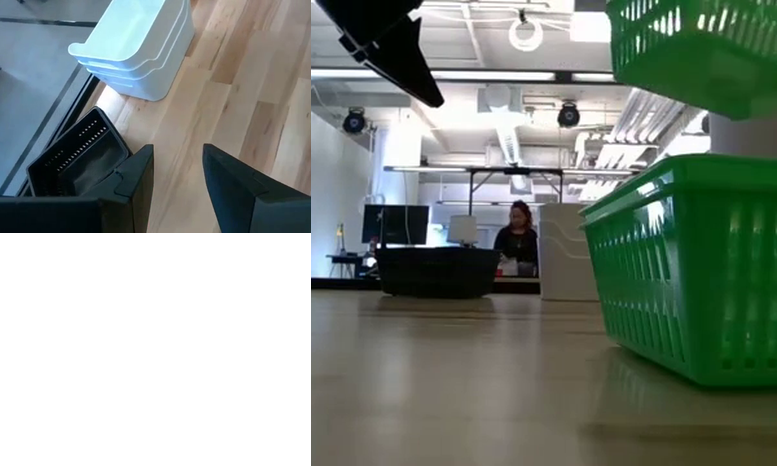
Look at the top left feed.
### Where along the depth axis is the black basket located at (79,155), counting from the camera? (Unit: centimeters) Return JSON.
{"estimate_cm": 38.4}

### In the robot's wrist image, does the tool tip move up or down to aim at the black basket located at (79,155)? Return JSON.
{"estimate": "down"}

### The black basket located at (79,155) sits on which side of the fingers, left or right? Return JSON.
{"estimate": "left"}

